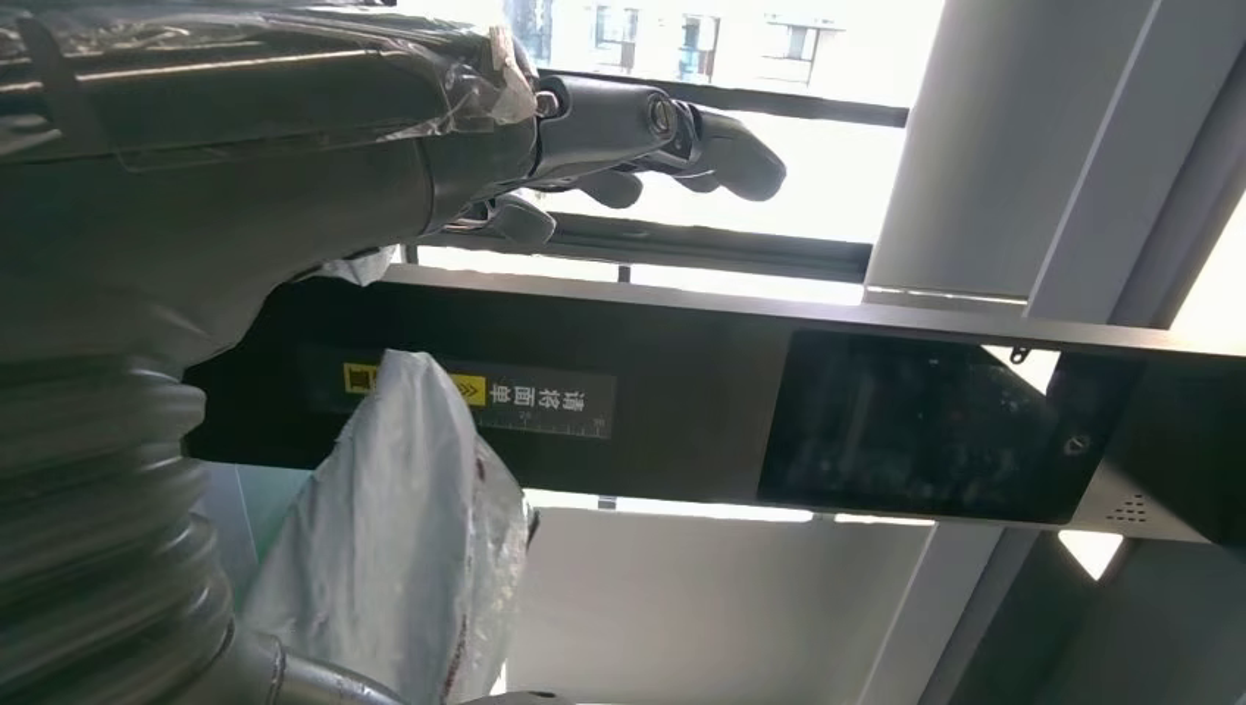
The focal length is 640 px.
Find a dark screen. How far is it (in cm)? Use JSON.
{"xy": [911, 428], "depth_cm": 42.9}
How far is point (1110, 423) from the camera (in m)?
0.425
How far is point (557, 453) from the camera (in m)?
0.436
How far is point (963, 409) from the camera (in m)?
0.423
